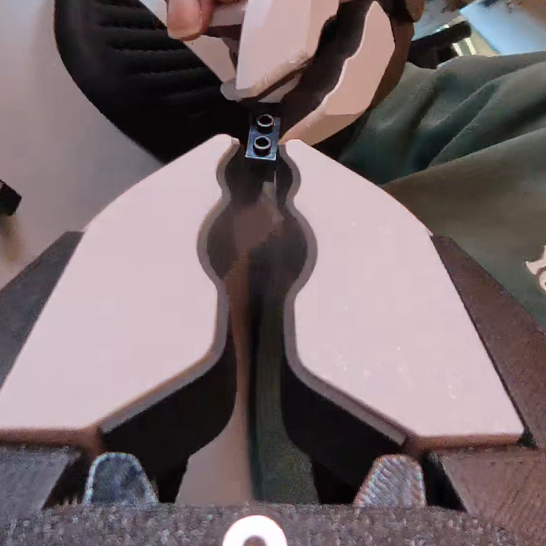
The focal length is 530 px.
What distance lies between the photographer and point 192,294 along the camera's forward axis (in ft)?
0.273

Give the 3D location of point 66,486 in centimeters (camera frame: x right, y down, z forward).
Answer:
(-2.3, 2.2, 6.3)

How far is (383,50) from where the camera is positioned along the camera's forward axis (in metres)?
0.194

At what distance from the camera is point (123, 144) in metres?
0.282

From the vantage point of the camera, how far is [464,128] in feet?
1.178

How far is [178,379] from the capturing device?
0.236ft

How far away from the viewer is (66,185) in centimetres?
22.8

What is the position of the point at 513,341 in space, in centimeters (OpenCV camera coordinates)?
(3.4, 0.8, 7.9)

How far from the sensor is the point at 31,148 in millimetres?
218

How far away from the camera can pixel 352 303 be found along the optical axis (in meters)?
0.083

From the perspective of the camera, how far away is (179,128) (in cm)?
30.7
